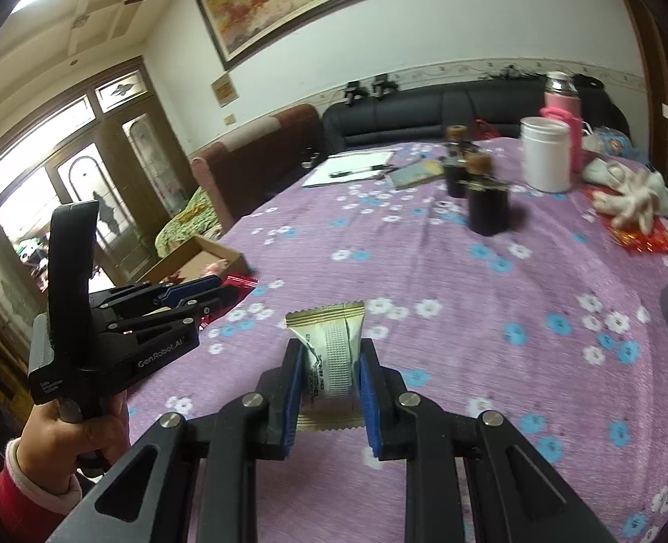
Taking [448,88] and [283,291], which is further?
[448,88]

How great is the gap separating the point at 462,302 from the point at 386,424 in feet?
0.676

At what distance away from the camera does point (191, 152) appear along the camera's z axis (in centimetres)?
289.4

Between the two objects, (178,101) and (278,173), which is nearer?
(278,173)

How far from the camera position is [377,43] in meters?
1.256

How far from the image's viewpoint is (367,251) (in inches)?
13.88

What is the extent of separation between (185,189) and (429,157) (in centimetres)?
333.5

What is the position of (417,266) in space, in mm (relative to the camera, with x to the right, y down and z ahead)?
(94, -6, 299)

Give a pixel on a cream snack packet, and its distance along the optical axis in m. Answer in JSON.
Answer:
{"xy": [333, 358], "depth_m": 0.103}

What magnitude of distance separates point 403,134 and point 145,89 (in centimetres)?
317.2

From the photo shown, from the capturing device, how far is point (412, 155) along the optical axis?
1.911ft

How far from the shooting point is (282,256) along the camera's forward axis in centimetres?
41.4

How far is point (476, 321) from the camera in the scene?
0.220 metres

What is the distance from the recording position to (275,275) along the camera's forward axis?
1.260ft

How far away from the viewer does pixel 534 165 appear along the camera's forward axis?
31.4cm

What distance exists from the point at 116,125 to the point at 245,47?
1806mm

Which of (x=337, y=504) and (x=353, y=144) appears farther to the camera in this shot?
(x=353, y=144)

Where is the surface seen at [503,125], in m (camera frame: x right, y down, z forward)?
(0.833, -0.717, 1.021)
